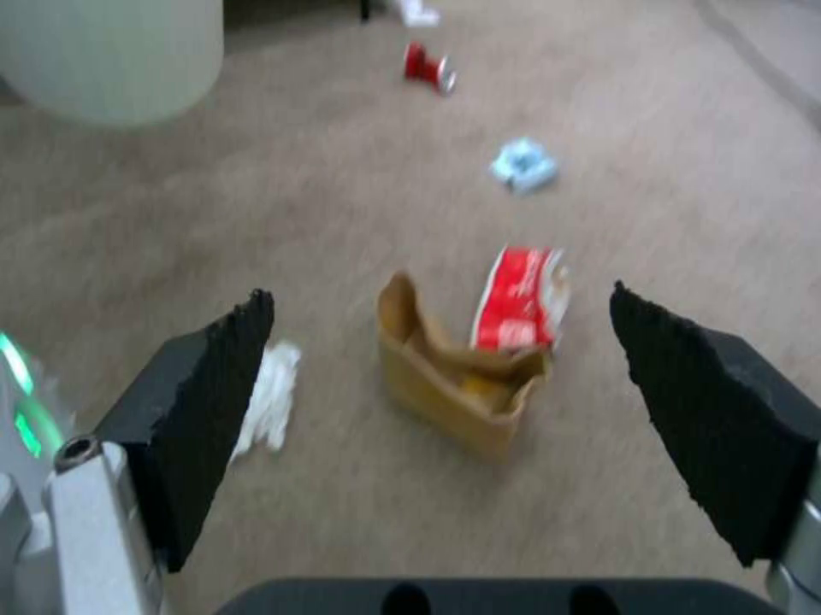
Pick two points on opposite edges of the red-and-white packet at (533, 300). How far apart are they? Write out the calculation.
Actual size ≈ 9.8 cm
Edge pixels: (483, 293), (567, 306)
Size in pixels = √((567 - 483)² + (306 - 293)²) = 85 px
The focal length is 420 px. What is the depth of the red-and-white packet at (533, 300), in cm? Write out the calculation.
Distance from the camera = focal length · actual size / size in pixels = 420 · 9.8 / 85 = 48.4 cm
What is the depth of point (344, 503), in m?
0.347
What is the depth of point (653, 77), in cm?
97.5
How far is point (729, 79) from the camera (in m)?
0.998
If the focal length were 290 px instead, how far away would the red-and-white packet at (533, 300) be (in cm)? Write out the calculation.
Distance from the camera = focal length · actual size / size in pixels = 290 · 9.8 / 85 = 33.4 cm
